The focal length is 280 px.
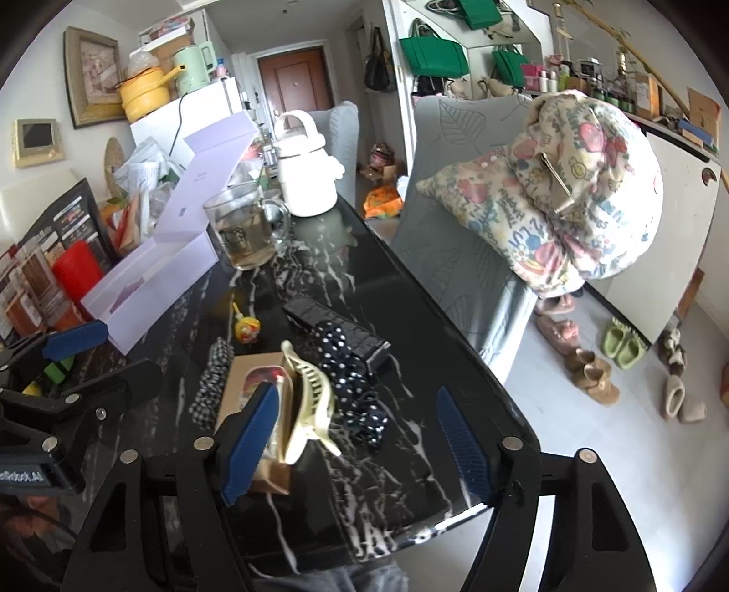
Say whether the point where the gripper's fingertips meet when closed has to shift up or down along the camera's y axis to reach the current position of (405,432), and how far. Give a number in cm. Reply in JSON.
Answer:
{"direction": "down", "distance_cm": 4.9}

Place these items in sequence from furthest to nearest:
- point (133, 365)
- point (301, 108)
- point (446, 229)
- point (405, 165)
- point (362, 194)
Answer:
point (301, 108)
point (362, 194)
point (405, 165)
point (446, 229)
point (133, 365)

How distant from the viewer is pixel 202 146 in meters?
0.488

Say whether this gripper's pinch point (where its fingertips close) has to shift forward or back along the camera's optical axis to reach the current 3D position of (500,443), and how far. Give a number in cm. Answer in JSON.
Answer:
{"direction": "back", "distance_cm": 5.9}

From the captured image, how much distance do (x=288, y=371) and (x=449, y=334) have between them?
0.142 m

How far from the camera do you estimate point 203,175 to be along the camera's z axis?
0.453m

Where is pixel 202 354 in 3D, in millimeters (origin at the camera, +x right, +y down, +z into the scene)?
(-170, 47, 272)

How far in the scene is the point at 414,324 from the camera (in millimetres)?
259

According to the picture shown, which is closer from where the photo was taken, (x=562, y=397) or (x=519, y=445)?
(x=519, y=445)

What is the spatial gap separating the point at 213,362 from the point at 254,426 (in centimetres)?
16.5

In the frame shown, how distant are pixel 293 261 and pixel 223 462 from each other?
1.106ft

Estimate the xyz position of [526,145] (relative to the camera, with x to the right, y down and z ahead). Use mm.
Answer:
(198, -196, 244)

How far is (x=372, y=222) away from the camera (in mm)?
2047

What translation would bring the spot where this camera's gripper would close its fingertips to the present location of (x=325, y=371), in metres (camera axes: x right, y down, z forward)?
(-0.025, 0.009, 0.075)

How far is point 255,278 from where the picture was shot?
0.365m

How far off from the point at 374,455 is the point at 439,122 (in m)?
0.577

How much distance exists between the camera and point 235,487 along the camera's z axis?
6.4 centimetres

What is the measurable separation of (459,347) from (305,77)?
13.809 feet

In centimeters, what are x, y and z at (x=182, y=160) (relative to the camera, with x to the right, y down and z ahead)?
(-75.6, -64.8, 90.2)

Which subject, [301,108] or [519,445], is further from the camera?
[301,108]

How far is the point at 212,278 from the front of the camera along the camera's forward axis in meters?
0.391

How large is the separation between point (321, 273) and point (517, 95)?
457 millimetres

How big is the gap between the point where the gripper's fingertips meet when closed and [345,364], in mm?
69

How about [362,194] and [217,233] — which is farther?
[362,194]

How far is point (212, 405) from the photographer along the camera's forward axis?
19.0 centimetres

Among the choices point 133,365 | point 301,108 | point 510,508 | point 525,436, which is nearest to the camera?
point 510,508

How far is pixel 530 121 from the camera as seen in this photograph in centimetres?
25.7
